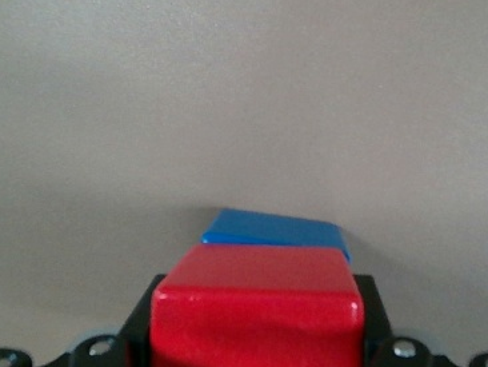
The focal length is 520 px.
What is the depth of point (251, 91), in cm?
21.5
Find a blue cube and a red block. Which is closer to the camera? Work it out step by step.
Blue cube: pixel (275, 231), depth ≈ 19.5 cm
Red block: pixel (255, 342), depth ≈ 12.2 cm
Depths: 12.2 < 19.5
Answer: red block
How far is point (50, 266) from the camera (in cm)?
21.5
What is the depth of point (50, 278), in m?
0.215
